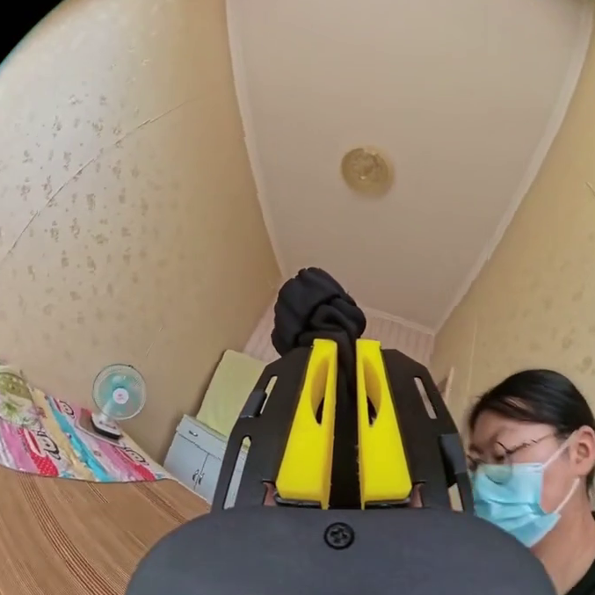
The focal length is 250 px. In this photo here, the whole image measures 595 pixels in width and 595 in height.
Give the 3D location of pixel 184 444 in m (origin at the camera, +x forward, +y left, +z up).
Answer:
(2.222, 1.280, -1.457)

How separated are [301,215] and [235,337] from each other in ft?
5.503

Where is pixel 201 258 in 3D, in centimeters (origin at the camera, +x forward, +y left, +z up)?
(240.7, 94.6, 39.7)

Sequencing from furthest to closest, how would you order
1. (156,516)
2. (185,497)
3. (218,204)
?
(218,204) → (185,497) → (156,516)

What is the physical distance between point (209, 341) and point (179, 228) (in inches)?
50.01

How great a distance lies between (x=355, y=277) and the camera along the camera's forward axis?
3103 mm

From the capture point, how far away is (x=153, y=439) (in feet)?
6.750

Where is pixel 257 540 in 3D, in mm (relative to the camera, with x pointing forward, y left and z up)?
(39, 13, -53)

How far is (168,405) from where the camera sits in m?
2.253

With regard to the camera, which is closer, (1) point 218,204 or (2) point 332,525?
(2) point 332,525

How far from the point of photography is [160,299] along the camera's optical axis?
2.064m

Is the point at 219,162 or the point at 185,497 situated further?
the point at 219,162

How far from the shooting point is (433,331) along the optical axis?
9.987 ft

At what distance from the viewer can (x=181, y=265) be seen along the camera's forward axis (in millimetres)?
2207

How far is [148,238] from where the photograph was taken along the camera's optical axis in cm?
183.0

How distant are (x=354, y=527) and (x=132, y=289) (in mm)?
2208

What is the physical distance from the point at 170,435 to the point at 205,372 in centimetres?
82.0

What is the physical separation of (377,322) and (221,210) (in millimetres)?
2410

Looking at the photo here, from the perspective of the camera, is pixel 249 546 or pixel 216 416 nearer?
pixel 249 546

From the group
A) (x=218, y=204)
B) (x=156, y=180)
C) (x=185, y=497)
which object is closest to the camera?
(x=185, y=497)

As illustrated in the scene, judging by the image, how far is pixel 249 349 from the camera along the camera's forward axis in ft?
11.193

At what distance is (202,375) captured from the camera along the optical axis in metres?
2.703

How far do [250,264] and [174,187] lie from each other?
1370 millimetres
